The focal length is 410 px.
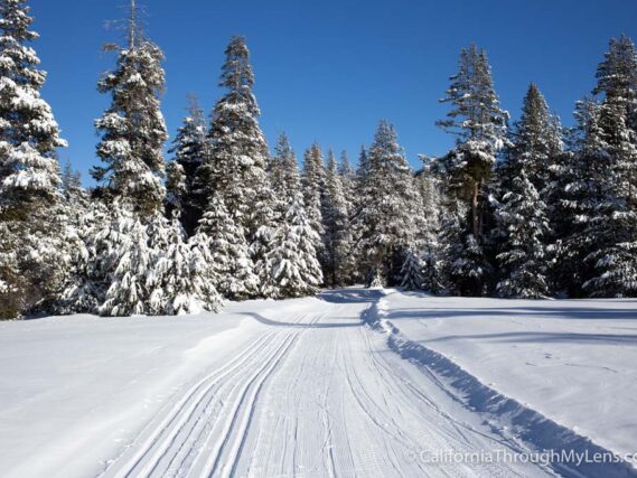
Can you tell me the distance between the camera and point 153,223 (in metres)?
20.5

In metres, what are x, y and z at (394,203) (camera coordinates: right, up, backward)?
(7.07, 3.34, -38.14)

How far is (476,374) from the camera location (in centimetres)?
677

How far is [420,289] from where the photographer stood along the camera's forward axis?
36517 mm

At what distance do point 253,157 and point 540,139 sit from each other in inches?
760

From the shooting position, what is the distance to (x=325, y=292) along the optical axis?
42.0m

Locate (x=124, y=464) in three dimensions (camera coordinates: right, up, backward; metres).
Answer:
(-2.00, -2.32, -4.17)

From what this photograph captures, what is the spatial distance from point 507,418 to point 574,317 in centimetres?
885

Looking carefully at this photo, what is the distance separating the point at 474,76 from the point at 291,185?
20.9m

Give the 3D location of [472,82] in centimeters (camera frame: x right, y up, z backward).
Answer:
(989, 1005, -2633)

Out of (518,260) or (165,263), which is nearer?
(165,263)

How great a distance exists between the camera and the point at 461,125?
25872 mm

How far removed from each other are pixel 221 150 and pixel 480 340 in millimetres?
23088

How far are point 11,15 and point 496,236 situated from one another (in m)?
27.2

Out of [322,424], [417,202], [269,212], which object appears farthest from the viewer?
[417,202]

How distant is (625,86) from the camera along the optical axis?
24714 millimetres

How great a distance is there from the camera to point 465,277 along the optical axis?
26.1 metres

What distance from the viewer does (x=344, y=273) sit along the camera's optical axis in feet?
167

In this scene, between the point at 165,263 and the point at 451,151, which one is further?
the point at 451,151

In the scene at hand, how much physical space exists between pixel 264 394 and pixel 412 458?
2953 millimetres

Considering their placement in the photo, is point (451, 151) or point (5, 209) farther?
point (451, 151)

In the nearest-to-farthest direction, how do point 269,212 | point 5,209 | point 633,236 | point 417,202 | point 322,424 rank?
point 322,424 < point 5,209 < point 633,236 < point 269,212 < point 417,202

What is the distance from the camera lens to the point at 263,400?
6.13 metres
